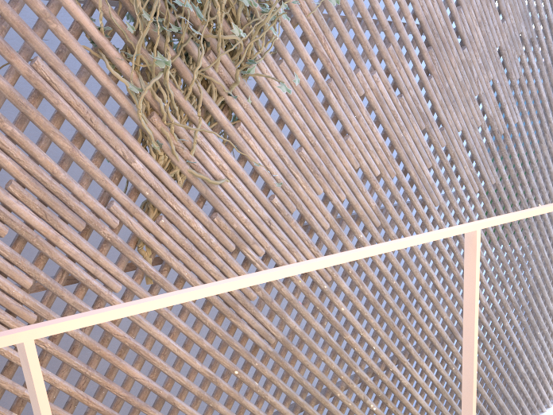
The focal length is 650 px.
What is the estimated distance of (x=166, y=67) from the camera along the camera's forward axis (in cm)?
224

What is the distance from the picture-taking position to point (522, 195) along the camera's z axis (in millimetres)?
4264

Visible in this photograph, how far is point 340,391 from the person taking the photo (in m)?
2.94

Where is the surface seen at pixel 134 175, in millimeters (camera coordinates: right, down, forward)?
(-440, -90, 2167)

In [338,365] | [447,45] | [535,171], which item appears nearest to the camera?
[338,365]

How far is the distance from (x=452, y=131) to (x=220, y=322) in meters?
1.77

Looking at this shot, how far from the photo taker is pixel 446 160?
3572 mm

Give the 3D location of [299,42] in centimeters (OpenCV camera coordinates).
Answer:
(8, -57, 275)

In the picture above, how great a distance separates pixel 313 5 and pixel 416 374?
1.78 metres

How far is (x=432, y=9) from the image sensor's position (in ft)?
11.3

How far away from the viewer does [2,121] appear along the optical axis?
73.7 inches

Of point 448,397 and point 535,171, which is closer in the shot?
point 448,397

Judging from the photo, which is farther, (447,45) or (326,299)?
(326,299)

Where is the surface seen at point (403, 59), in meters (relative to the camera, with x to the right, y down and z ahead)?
(0.56, -0.61, 3.27)

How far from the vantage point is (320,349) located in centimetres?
283

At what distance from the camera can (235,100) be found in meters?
2.50

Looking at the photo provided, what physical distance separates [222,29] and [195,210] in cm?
57

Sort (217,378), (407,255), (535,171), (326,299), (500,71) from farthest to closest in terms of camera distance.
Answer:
(326,299)
(535,171)
(500,71)
(407,255)
(217,378)

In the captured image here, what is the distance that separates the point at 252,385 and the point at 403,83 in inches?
61.0

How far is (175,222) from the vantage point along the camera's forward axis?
228cm

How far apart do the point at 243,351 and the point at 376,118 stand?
1310 mm

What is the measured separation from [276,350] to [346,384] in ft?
4.88

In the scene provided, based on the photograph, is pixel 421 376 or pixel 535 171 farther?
pixel 535 171
